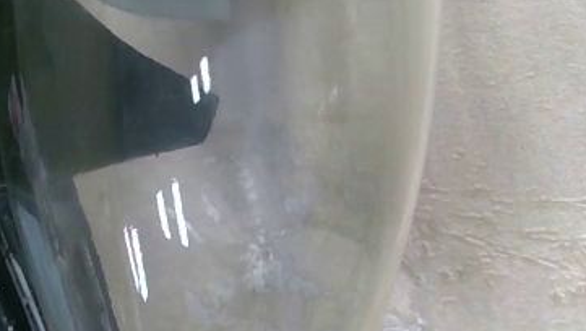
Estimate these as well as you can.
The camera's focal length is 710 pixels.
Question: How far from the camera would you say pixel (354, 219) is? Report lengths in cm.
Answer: Roughly 23.7 centimetres.

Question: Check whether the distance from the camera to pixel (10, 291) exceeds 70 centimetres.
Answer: No.

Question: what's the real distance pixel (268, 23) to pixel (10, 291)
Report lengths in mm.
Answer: Roughly 151 millimetres.

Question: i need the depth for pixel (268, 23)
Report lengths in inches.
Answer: Roughly 9.1 inches.

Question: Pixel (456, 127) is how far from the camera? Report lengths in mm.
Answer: Roughly 226 millimetres.

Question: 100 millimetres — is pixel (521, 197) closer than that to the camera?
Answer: No.

